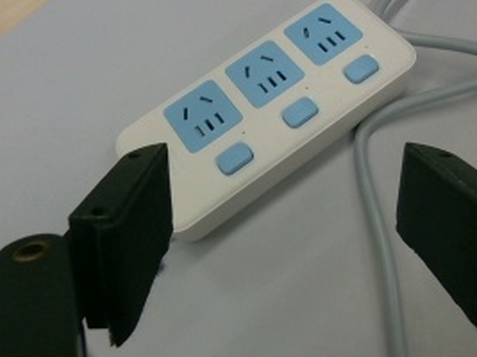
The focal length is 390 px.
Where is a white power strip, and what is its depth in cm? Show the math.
Location: (251, 120)
Edges: (235, 56), (305, 159)
Size in the image = sqrt((305 - 235)**2 + (159 - 56)**2) = 125 px
True size ~ 7.3 cm
Distance = focal length * true size / size in the image = 390 * 7.3 / 125 = 22.8 cm
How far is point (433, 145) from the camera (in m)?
0.221
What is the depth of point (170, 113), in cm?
21.6
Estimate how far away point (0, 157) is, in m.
0.256
